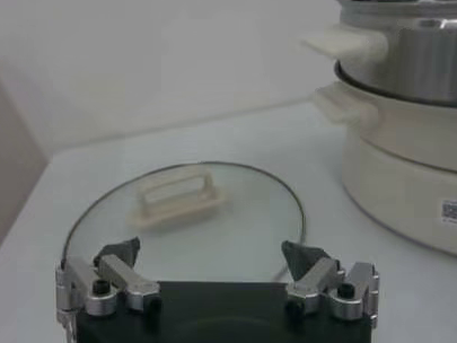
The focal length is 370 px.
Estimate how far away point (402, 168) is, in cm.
32.8
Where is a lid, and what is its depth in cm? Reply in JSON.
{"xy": [211, 212], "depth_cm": 45.2}
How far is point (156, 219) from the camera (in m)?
0.42
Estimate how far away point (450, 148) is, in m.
0.29
